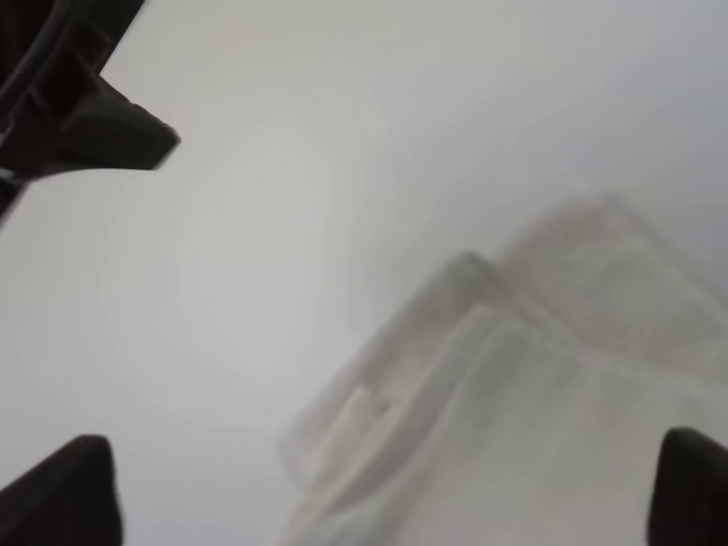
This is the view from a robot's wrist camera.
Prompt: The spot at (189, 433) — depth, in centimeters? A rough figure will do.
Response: The depth is 39 centimeters.

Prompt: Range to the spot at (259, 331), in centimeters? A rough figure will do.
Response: Its depth is about 39 centimeters.

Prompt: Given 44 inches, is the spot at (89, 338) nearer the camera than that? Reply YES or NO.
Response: YES

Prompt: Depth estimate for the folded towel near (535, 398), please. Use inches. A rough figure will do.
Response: 12 inches from the camera.

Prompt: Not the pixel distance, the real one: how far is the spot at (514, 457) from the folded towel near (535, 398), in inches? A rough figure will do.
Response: My estimate is 1 inch.

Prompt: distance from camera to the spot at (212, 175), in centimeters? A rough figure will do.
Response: Maybe 44 centimeters.

